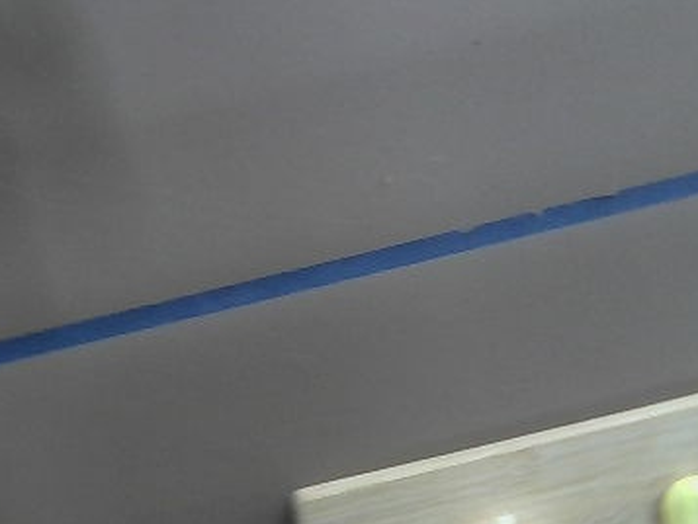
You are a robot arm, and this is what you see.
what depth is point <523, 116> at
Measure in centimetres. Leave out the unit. 39.7
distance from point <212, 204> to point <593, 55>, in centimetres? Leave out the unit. 17.3
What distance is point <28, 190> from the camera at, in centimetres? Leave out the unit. 36.0
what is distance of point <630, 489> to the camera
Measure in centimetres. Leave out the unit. 37.9
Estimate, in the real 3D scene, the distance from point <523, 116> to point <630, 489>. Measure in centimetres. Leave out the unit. 16.0
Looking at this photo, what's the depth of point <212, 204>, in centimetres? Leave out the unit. 37.2
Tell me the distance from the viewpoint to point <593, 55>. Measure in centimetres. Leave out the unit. 40.4
